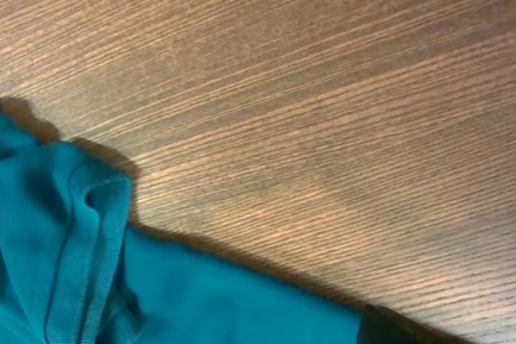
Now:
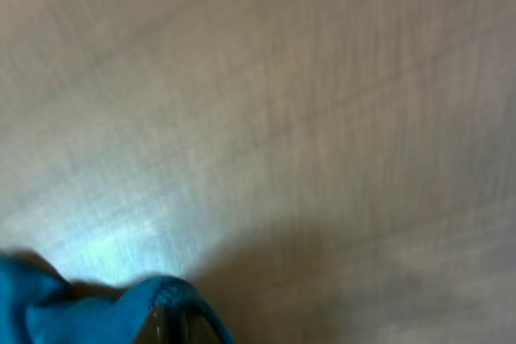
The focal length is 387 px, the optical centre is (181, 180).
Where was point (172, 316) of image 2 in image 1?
on the gripper
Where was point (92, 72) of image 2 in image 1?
out of view
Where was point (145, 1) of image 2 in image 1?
out of view
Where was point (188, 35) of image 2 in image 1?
out of view
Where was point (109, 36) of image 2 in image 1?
out of view
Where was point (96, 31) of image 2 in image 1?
out of view
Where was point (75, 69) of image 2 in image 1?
out of view
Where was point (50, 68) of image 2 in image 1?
out of view
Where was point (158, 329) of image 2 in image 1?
on the gripper
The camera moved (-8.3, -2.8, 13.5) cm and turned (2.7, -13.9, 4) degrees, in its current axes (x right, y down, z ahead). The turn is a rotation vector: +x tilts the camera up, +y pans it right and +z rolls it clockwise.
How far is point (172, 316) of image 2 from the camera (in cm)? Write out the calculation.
In image 1: it moves with the camera, so can't triangulate
Depth by eye ≈ 8.6 cm
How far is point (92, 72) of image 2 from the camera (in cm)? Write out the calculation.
In image 1: out of view, so can't triangulate
Depth by eye ≈ 17.3 cm
